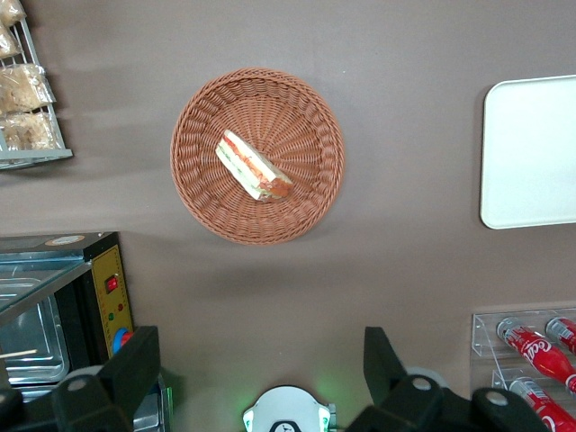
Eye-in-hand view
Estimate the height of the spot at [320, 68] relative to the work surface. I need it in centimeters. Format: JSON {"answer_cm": 0.0}
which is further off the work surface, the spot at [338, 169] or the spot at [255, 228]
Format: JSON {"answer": "spot at [338, 169]"}
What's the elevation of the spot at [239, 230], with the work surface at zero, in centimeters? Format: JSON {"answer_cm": 3.8}
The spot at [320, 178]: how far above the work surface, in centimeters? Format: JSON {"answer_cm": 2.3}
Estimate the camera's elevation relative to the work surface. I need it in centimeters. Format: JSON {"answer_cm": 64.7}
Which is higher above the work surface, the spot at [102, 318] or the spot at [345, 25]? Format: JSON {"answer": "spot at [102, 318]"}
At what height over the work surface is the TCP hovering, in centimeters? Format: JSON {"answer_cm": 50.0}
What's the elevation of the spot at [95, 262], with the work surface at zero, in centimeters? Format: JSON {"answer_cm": 9.6}
